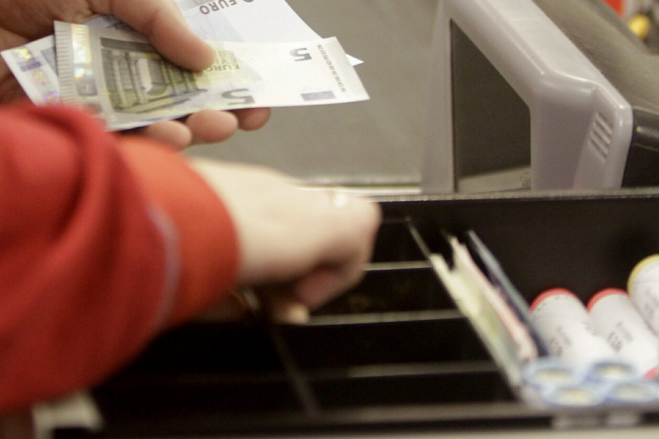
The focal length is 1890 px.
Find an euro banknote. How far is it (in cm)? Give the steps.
Pixel: (201, 10)
Opposite edges: (8, 67), (287, 3)
Apparent size = sqrt((287 - 8)^2 + (67 - 3)^2) = 286 px
Real size: about 11.7 cm
Distance = focal length * real size / apparent size = 1890 * 11.7 / 286 = 77.3 cm
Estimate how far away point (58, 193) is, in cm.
52.9
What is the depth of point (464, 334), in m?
0.59
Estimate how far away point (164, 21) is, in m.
0.72
